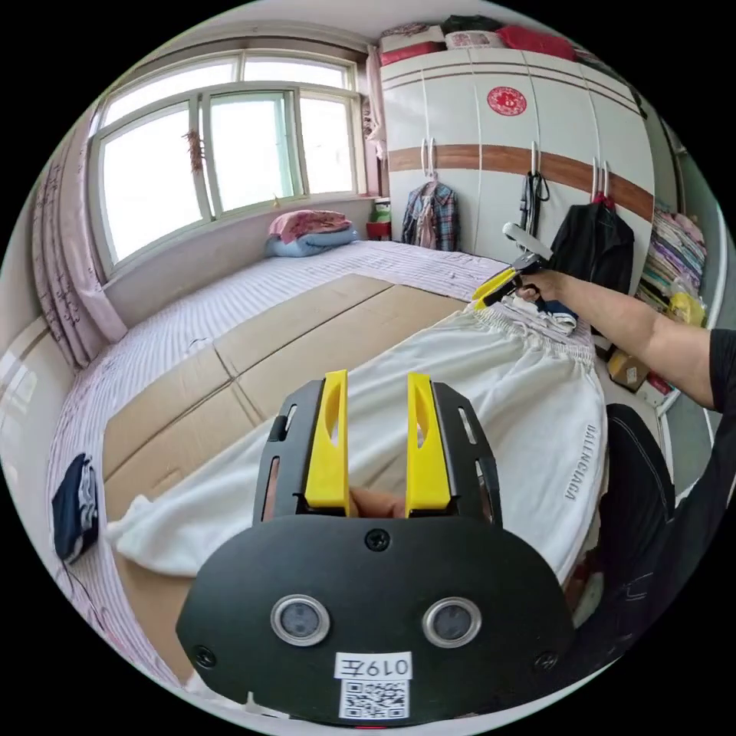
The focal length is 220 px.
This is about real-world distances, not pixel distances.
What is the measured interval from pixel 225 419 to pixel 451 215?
2.07 meters

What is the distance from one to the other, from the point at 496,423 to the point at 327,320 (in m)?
0.52

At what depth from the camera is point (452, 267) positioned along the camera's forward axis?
3.292 feet

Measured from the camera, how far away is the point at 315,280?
973 millimetres

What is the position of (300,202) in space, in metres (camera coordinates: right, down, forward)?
(-0.667, -1.619, 1.598)

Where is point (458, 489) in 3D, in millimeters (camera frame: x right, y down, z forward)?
(30, 40, 64)

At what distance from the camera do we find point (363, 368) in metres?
0.46

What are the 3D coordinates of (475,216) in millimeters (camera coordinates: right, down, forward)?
(919, -1370, 1462)

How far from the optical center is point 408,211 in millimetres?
1700

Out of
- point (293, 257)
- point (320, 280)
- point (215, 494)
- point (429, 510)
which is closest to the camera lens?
point (429, 510)

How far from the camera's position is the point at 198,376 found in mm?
487

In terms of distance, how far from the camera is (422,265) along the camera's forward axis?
40.77 inches

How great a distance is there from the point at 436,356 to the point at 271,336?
1.525ft

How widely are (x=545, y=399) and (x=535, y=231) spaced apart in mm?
1733

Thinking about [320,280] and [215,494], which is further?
[320,280]

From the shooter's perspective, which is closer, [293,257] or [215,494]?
[215,494]

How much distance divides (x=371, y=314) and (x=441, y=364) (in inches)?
11.43

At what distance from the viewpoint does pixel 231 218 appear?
48.16 inches

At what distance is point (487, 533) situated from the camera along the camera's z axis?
45mm

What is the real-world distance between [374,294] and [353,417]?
1.728 ft

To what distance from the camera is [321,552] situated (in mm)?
43

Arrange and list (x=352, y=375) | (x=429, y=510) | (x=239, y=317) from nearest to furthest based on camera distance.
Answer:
(x=429, y=510) → (x=352, y=375) → (x=239, y=317)

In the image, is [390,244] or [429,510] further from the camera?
[390,244]
